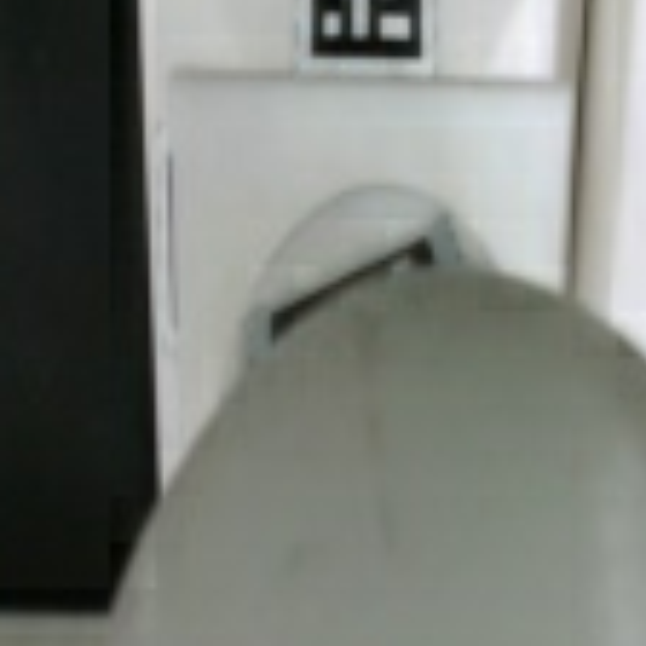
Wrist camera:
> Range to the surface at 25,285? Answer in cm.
19.9
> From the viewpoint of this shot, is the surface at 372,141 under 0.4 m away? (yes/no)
yes
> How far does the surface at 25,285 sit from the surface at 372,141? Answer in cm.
7.8
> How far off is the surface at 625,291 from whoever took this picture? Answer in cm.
16.6
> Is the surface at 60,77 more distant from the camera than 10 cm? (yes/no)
yes
